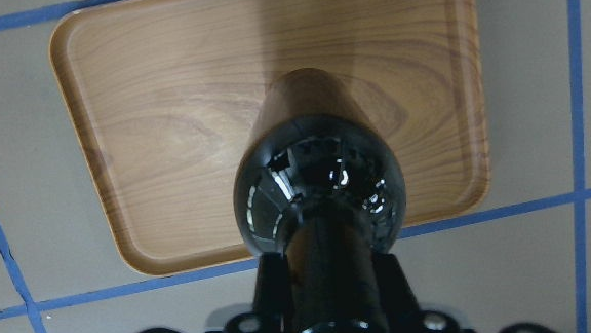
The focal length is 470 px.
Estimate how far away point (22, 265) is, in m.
0.401
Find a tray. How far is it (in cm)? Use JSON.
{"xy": [164, 123], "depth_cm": 37.0}
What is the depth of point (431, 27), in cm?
35.7
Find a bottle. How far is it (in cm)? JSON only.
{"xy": [318, 184], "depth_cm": 17.7}
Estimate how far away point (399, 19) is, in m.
0.354
